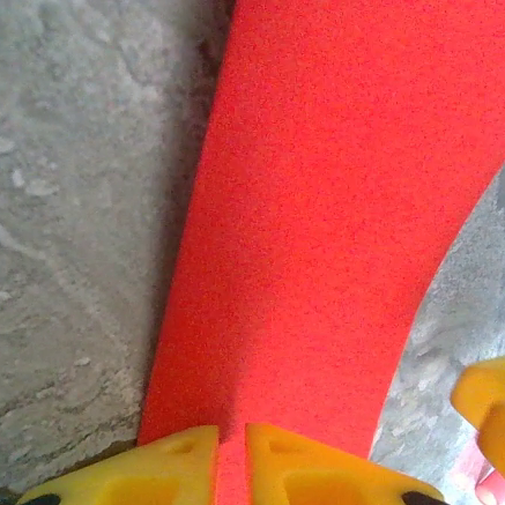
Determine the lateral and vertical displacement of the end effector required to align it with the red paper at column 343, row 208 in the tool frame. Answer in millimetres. Shift 22 mm to the right and 46 mm up.
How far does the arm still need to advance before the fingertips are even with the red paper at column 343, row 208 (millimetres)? Looks like 17 mm.
